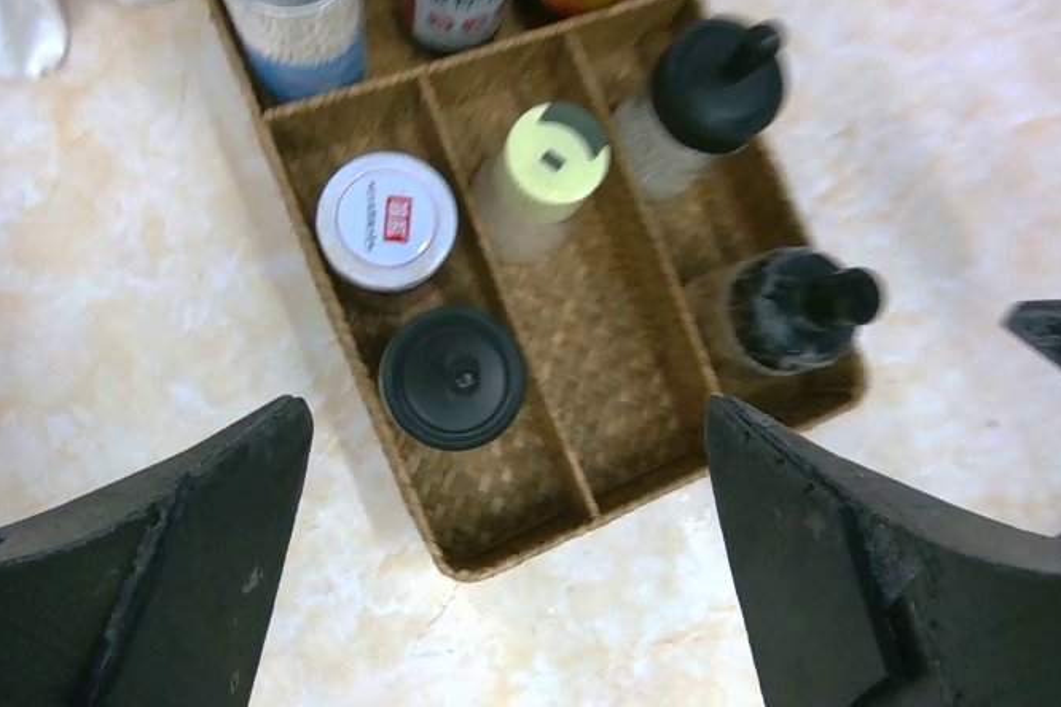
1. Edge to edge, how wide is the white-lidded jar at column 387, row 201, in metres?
It measures about 0.064 metres.
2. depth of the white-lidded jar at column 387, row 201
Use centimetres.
30.6 centimetres or so.
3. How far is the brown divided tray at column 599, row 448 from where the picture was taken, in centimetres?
That's 41.0 centimetres.
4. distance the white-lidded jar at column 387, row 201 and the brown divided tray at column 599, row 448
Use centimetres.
Straight line: 19.7 centimetres.
